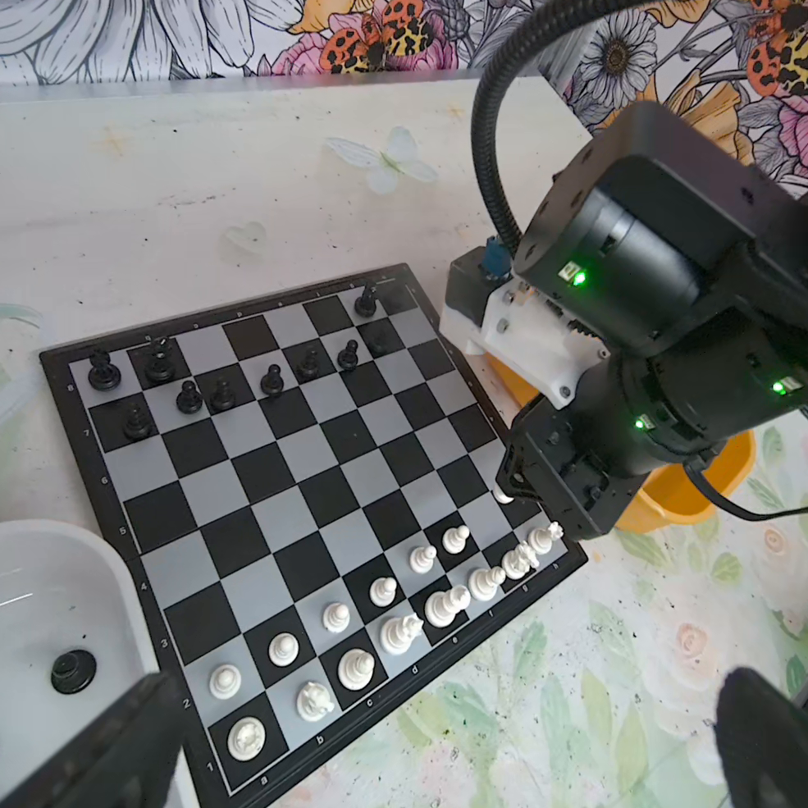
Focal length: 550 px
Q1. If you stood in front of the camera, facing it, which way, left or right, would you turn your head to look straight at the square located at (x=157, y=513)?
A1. Right

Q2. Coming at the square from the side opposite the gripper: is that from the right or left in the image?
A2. Left

